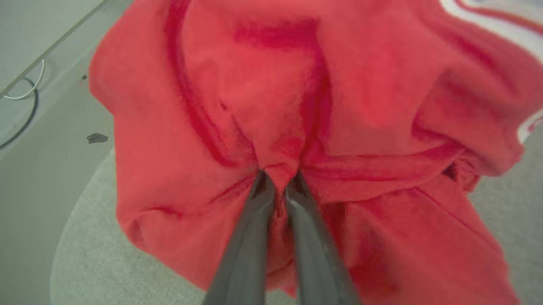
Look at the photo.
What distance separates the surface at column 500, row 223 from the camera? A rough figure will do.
~12 cm
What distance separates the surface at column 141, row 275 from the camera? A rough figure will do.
~12 cm
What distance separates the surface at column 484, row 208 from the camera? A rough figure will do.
~12 cm
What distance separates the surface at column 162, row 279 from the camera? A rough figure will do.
~12 cm
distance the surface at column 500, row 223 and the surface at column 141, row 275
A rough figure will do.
~23 cm
